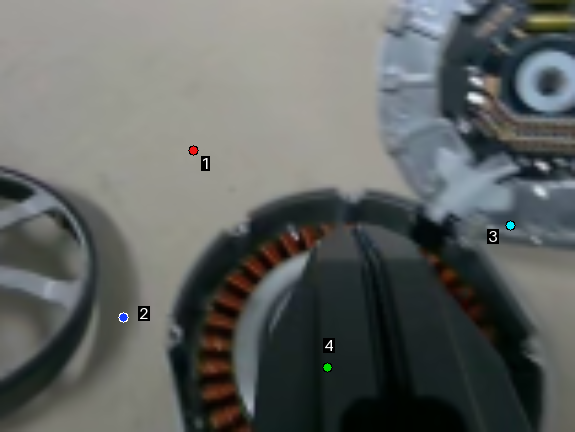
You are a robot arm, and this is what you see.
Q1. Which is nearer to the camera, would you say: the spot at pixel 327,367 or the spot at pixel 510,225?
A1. spot at pixel 327,367

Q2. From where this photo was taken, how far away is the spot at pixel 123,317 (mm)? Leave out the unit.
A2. 158

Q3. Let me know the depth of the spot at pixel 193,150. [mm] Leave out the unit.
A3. 195

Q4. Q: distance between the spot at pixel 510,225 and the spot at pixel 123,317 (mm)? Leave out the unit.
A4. 117

